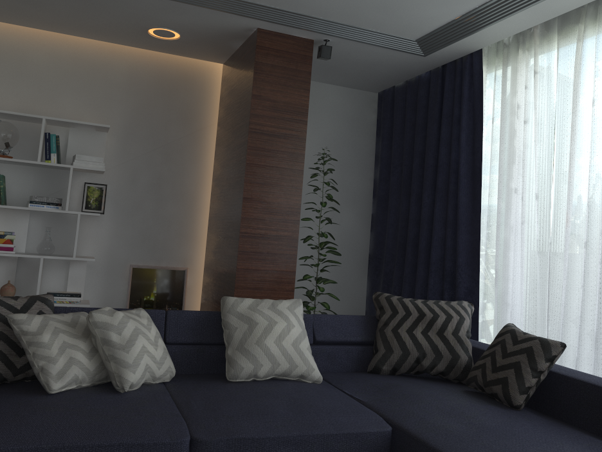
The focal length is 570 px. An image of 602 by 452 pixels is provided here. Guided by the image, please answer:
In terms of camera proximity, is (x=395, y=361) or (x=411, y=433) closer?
(x=411, y=433)

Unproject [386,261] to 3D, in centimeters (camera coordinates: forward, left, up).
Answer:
(528, -78, -32)

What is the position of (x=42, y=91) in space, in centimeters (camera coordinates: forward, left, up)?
(462, 215, 111)

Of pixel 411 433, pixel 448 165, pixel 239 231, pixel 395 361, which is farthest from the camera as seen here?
pixel 448 165

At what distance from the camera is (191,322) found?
117 inches

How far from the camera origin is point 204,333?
299 centimetres

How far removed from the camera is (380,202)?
5465 mm

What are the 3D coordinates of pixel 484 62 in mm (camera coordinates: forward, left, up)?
(4277, -1405, 1251)

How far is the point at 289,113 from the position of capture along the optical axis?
13.8 ft

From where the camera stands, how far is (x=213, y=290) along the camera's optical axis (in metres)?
4.64

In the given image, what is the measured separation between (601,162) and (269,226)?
219cm

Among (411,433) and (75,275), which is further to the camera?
(75,275)

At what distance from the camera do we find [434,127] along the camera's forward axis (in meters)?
4.70

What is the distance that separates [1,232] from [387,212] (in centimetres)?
330

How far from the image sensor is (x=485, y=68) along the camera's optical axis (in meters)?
4.25

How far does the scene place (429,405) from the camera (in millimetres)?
2589

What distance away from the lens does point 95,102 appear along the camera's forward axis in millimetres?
4781

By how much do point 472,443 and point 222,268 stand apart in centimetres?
261

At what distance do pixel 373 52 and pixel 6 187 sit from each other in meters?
3.15

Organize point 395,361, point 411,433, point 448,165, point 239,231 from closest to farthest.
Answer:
1. point 411,433
2. point 395,361
3. point 239,231
4. point 448,165

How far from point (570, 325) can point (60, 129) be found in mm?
4067

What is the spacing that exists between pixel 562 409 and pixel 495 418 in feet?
1.37
